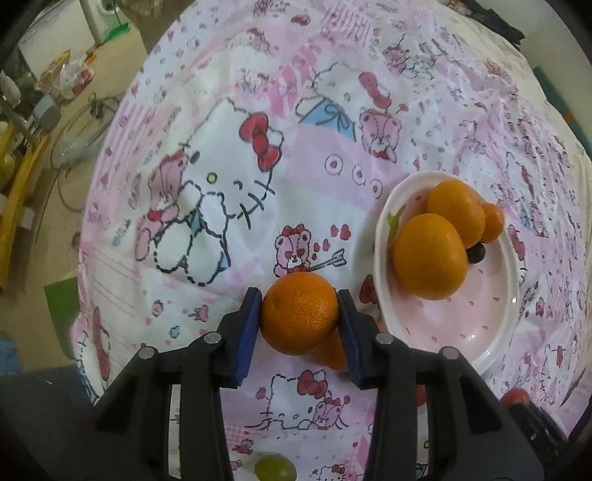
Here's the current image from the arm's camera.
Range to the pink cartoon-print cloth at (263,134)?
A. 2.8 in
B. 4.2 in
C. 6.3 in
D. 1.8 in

C

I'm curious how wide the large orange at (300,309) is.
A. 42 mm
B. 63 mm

A

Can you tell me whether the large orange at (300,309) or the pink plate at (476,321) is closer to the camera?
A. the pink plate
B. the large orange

B

